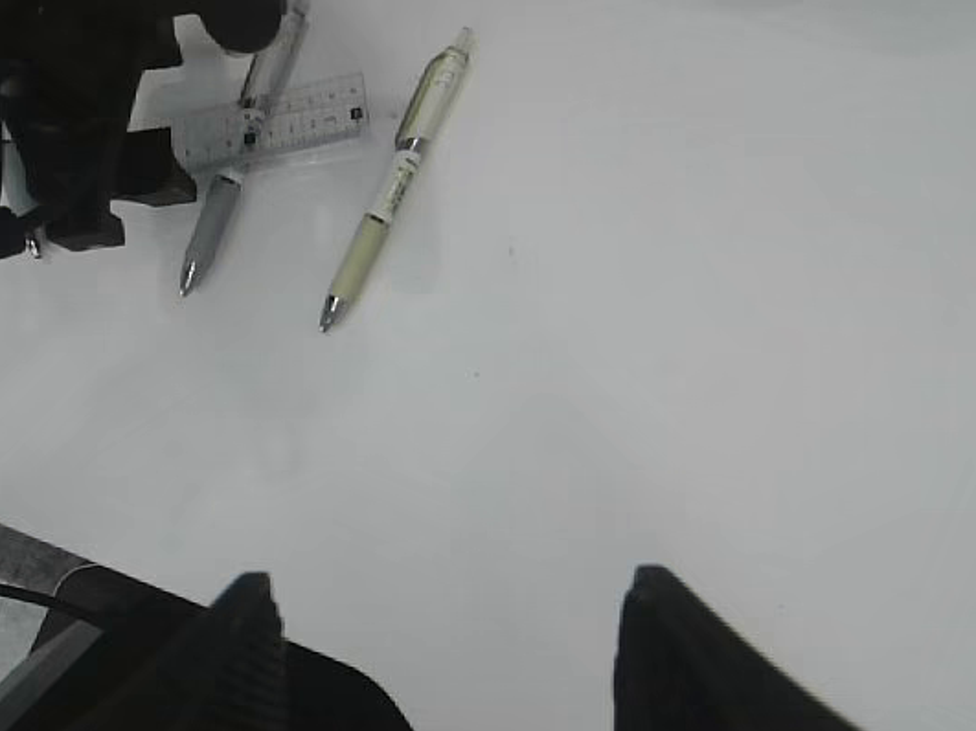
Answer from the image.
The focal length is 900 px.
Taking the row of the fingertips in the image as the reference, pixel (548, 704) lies below it.
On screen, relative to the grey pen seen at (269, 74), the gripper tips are lower.
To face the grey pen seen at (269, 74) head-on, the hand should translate 72 millimetres to the left and 41 millimetres up.
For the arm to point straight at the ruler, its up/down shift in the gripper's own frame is 26 millimetres up.
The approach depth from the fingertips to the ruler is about 328 millimetres.
